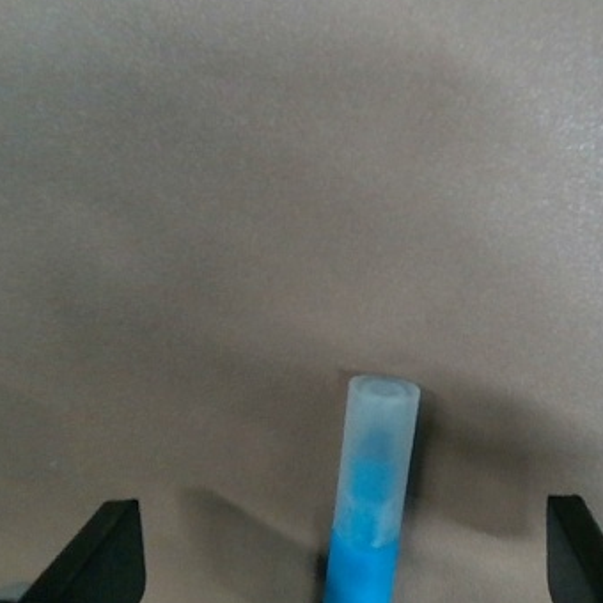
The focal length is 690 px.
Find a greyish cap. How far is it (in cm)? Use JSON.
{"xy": [368, 531], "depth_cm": 14.0}
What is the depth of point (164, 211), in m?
0.14
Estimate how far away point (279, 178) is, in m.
0.14
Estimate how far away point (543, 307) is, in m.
0.14
